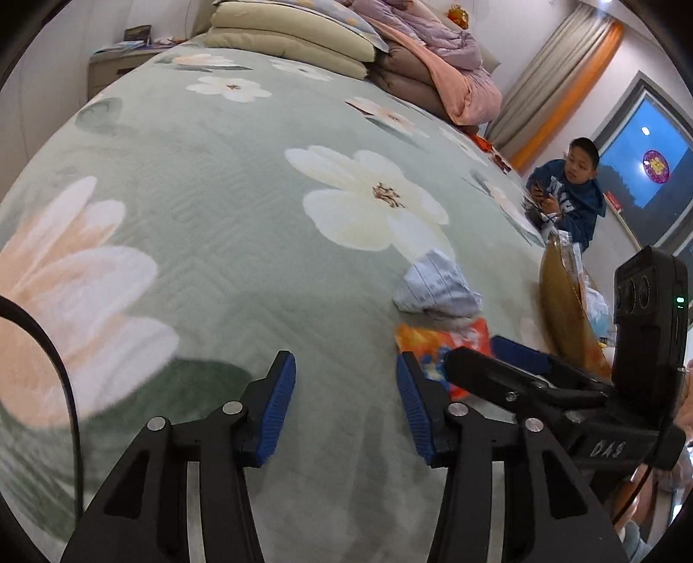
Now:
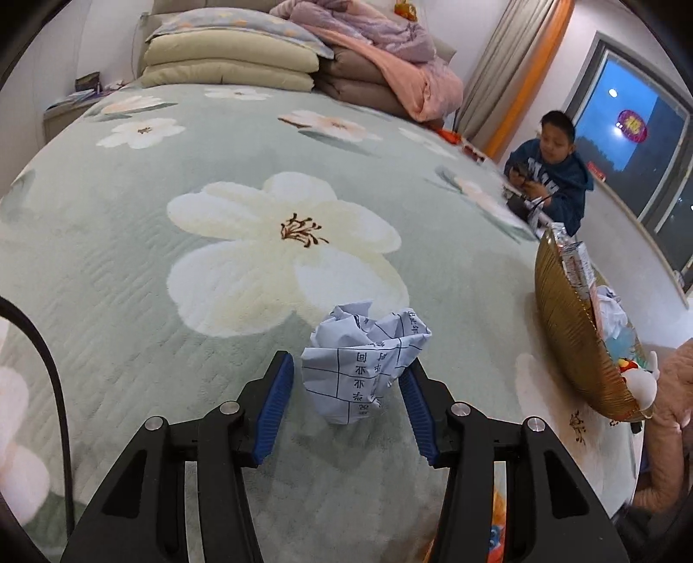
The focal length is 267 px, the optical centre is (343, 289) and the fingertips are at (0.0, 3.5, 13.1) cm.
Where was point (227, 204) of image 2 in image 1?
[329, 163]
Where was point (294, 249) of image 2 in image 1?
[385, 206]
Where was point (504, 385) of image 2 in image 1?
[515, 335]
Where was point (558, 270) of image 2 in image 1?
[558, 264]
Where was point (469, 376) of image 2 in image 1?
[492, 323]
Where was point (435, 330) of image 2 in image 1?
[472, 281]
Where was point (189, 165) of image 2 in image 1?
[290, 126]
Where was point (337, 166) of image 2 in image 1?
[399, 152]
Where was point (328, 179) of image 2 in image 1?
[397, 163]
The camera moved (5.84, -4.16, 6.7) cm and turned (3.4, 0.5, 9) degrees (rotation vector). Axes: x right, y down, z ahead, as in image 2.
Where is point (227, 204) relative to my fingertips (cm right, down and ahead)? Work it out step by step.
Match in image 1: (329, 163)
Lens distortion: too large to triangulate
Estimated depth ≈ 18.9 cm
Right of the camera ≈ -9.2 cm
Down from the camera ≈ -6.7 cm
From the fingertips = (right, down, depth) − fingertips = (-9.2, -6.7, 18.9) − (0.0, 3.5, 13.1) = (-9.2, -10.2, 5.8) cm
Would the fingertips close on that exact spot? no
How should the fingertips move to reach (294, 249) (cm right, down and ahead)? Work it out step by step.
Match in image 1: (385, 206)
Lens distortion: small
With the camera's turn undone = (385, 206) rotated by (-3.4, -0.5, -9) degrees = (370, 218)
Disparity in x = 370 − 294 = 76 px
Pixels from centre = 370 − 343 = 27 px
Depth = (focal length × move right − pixels from centre × move ahead) / disparity = (267 × 5.84 − 27 × 6.7) / 76 = (1559.28 − 180.9) / 76 = 1378.38 / 76 = 18.1 cm
Right of the camera = (x − centre x) × depth / focal length = (294 − 343) × 18.1 / 267 = -3.3 cm
Down from the camera = (y − centre y) × depth / focal length = (249 − 289) × 18.1 / 267 = -2.7 cm
From the fingertips = (right, down, depth) − fingertips = (-3.3, -2.7, 18.1) − (0.0, 3.5, 13.1) = (-3.3, -6.2, 5.0) cm
Would the fingertips close on that exact spot? no
